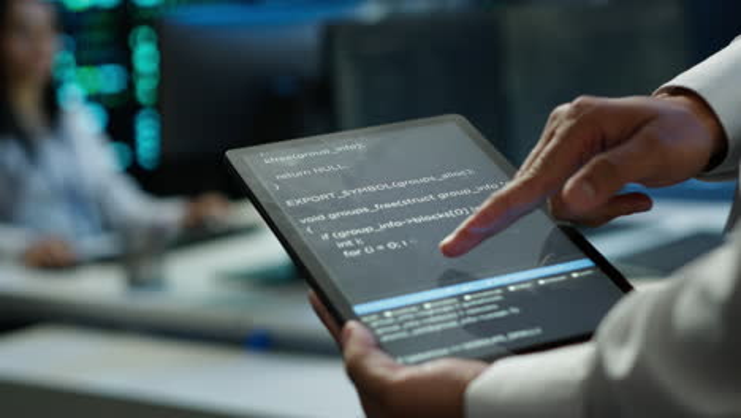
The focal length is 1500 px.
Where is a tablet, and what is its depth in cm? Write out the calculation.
Location: (401, 230)
Edge pixels: (230, 151), (597, 322)
Span in the image = sqrt((597 - 230)**2 + (322 - 151)**2) = 405 px
Real span ~ 25.0 cm
Depth = focal length * real span / span in the image = 1500 * 25.0 / 405 = 92.6 cm
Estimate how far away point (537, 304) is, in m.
0.893
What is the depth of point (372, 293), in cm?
88.8
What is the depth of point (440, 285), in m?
0.899
